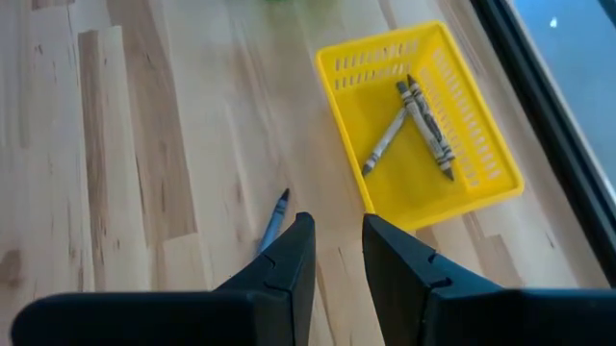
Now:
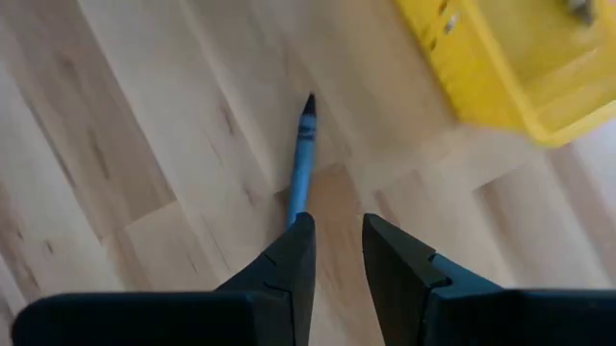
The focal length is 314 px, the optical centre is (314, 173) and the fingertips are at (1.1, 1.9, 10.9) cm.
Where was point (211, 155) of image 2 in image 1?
[224, 210]
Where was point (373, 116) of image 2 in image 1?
[320, 208]
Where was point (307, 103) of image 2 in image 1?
[284, 193]
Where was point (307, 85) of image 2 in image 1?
[286, 183]
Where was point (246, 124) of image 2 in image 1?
[248, 198]
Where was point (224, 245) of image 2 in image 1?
[216, 266]
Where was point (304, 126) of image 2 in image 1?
[279, 205]
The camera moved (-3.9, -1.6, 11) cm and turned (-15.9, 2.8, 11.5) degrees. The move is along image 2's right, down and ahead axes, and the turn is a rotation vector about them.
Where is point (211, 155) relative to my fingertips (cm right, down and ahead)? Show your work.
Same point in image 1: (224, 210)
Lens distortion: small, but the shift is too small to rely on once the turn is undone
Depth ≈ 15.5 cm
Right of the camera = (x - centre x) · depth / focal length = (211 - 314) · 15.5 / 314 = -5.1 cm
Down from the camera = (y - centre y) · depth / focal length = (155 - 173) · 15.5 / 314 = -0.9 cm
From the fingertips = (right, down, depth) - fingertips = (-5.1, -0.9, 15.5) - (1.1, 1.9, 10.9) = (-6.2, -2.8, 4.6) cm
Would the fingertips close on that exact spot? no
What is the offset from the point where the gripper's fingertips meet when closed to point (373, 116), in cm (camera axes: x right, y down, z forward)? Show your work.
Same point in image 1: (320, 208)
Lens distortion: small
Without the rotation = (320, 208) rotated by (15.9, -2.8, -11.5) degrees = (303, 120)
Parallax in x = 303 - 373 = -70 px
Pixels from centre = 303 - 314 = -11 px
Depth = (focal length · move right - pixels from centre · move ahead) / parallax = (314 · (-3.9) - (-11) · 11) / (-70) = (-1224.6 - (-121)) / (-70) = -1103.6 / (-70) = 15.8 cm
Right of the camera = (x - centre x) · depth / focal length = (373 - 314) · 15.8 / 314 = 3.0 cm
Down from the camera = (y - centre y) · depth / focal length = (116 - 173) · 15.8 / 314 = -2.9 cm
From the fingertips = (right, down, depth) - fingertips = (3.0, -2.9, 15.8) - (1.1, 1.9, 10.9) = (1.9, -4.8, 4.9) cm
Would the fingertips close on that exact spot? no
